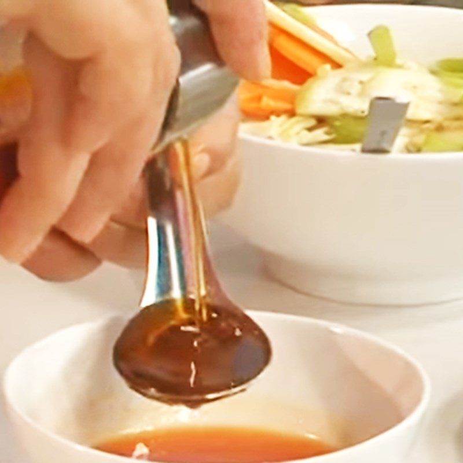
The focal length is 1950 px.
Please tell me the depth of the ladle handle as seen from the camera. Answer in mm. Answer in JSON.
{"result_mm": 881}
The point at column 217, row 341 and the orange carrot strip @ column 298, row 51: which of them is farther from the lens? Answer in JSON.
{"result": "orange carrot strip @ column 298, row 51"}
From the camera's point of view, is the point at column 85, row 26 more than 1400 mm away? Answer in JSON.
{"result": false}
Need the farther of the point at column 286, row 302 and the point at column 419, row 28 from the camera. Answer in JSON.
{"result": "point at column 419, row 28"}
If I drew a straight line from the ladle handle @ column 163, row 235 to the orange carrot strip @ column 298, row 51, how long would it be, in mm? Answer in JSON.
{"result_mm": 236}
